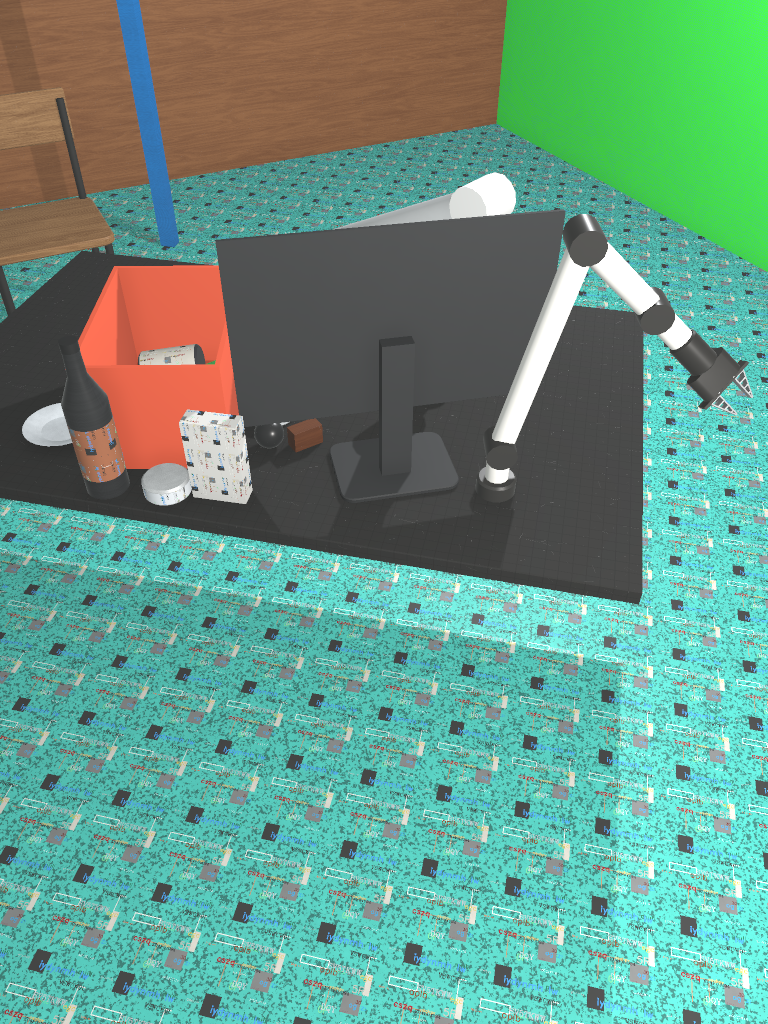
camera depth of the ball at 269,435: 1.59m
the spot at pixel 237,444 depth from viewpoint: 1.42m
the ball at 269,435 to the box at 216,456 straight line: 0.17m
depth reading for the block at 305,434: 1.60m
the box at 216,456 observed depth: 1.44m
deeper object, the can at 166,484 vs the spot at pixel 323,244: the can at 166,484
